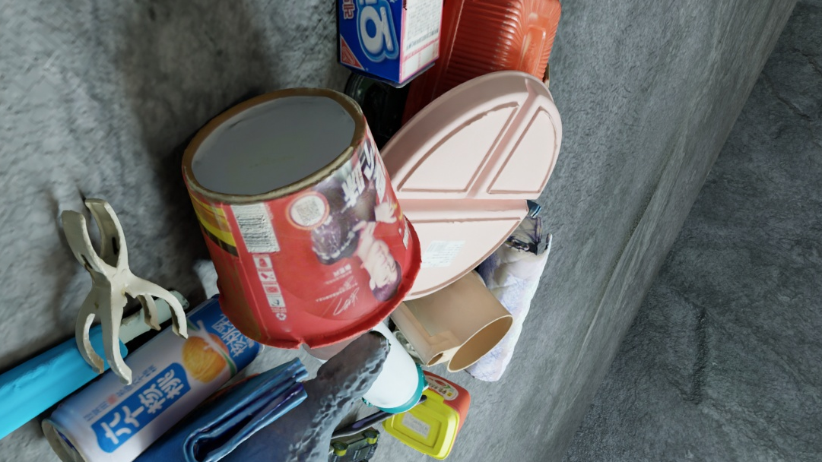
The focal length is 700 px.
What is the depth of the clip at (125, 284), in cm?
39.5
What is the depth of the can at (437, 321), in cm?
78.5
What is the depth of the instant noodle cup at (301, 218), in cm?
42.6
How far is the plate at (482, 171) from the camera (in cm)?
58.2
